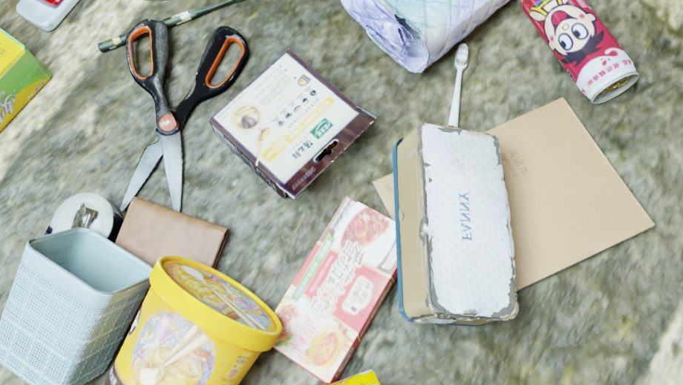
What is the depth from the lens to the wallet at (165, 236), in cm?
64.8
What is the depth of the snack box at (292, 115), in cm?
67.8
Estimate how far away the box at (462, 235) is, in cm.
59.5
